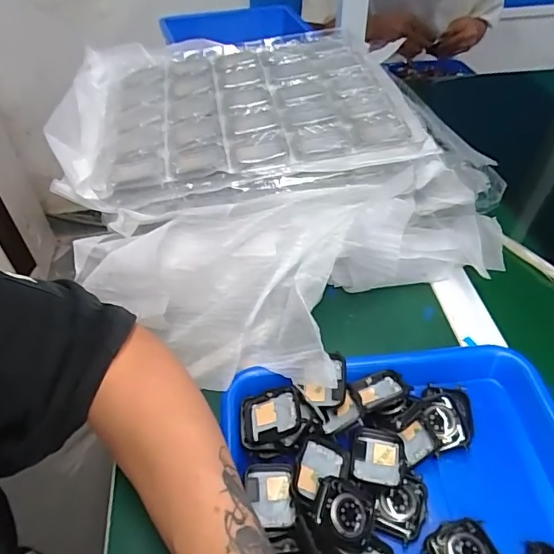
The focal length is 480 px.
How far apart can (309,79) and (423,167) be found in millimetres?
172

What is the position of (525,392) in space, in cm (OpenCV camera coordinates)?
(19.4, 9.0, 37.4)

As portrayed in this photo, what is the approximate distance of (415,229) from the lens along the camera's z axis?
43.8 cm

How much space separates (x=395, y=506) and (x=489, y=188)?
305mm

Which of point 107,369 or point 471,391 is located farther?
point 471,391

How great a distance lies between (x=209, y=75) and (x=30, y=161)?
111.8cm

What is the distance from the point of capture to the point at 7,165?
142.5 centimetres

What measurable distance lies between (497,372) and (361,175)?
0.653 ft

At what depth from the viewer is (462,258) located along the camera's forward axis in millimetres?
465

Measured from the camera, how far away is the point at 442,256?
459mm

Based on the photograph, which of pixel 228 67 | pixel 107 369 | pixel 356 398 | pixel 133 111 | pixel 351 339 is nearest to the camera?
pixel 107 369

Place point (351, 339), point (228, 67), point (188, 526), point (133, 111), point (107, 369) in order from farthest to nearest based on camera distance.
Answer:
point (228, 67) → point (133, 111) → point (351, 339) → point (107, 369) → point (188, 526)

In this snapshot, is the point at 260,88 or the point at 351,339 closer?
the point at 351,339

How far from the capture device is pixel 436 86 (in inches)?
36.74

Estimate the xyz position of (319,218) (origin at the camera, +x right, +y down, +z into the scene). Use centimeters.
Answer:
(3.6, -4.9, 40.5)

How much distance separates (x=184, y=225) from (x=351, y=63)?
0.29 meters

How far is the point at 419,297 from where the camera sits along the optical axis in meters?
0.47

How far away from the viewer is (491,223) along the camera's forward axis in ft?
1.68

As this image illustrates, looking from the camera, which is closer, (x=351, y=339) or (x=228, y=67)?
(x=351, y=339)

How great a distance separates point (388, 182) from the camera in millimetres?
419

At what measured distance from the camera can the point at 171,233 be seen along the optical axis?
0.41 m

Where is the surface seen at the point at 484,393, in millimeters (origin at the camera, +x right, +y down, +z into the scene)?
(169, 95, 391)

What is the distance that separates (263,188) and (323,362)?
16.2 centimetres
